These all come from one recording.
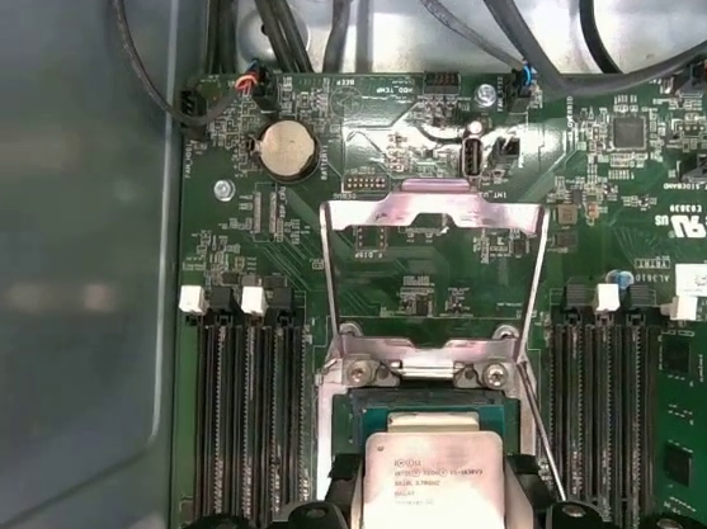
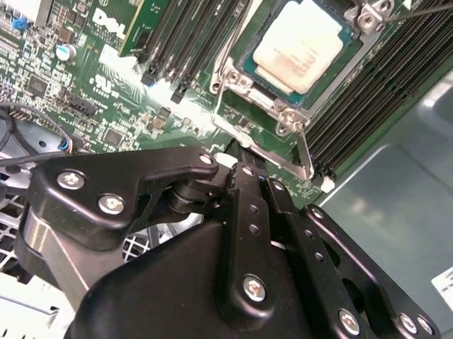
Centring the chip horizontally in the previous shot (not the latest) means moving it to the left.
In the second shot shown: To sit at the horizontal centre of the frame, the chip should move right.
